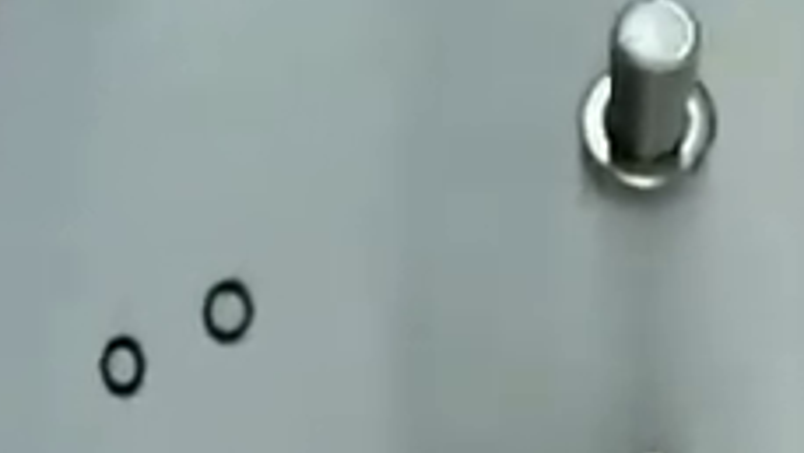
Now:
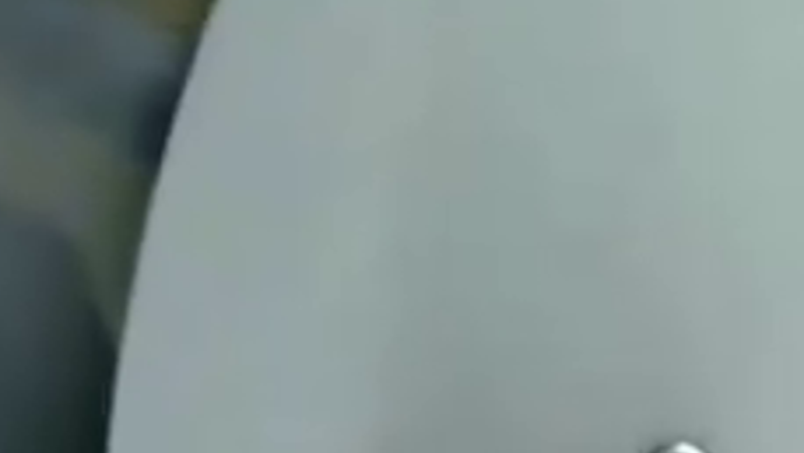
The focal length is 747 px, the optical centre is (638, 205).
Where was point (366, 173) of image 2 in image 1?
[60, 110]
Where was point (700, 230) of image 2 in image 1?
[261, 107]
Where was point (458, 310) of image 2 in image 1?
[107, 197]
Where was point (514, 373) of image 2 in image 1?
[138, 237]
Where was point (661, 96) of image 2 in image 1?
[245, 10]
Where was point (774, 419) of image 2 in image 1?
[308, 250]
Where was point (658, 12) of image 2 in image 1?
out of view
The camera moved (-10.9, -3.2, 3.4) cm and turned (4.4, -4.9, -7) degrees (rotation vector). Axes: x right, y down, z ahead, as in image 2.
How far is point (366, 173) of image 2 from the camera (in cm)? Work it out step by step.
Match in image 1: (60, 110)
Lens distortion: too large to triangulate
Depth ≈ 18.9 cm
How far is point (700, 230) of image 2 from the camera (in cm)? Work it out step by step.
Match in image 1: (261, 107)
Lens distortion: too large to triangulate
Depth ≈ 18.4 cm
